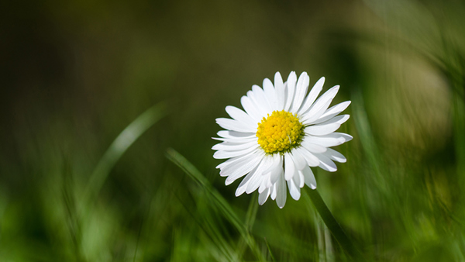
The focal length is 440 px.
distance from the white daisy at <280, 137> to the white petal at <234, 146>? Straight line: 0.9 centimetres.
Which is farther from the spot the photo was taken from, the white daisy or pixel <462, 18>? Pixel <462, 18> is deeper.
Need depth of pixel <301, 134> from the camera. Around 7.3 centimetres.
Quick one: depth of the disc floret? That's 7.2 centimetres.
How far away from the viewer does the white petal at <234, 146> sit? I'd say 7.6 centimetres.
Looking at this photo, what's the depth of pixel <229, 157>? Close to 7.4 centimetres.
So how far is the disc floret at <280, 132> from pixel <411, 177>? approx 3.4 centimetres
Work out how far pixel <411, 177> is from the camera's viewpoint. The depth is 8.9 centimetres.
